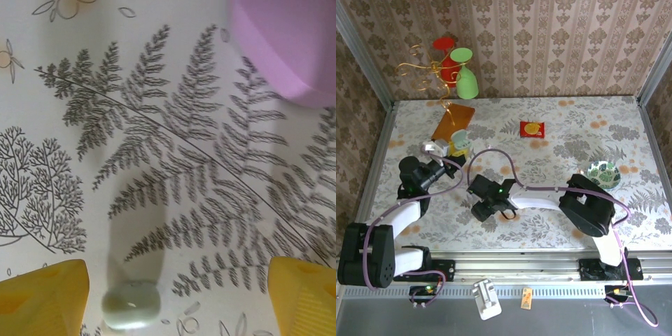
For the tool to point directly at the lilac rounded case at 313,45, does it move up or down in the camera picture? Up
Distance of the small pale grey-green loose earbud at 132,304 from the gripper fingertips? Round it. 2 cm
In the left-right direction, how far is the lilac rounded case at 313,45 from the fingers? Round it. Right 4 cm
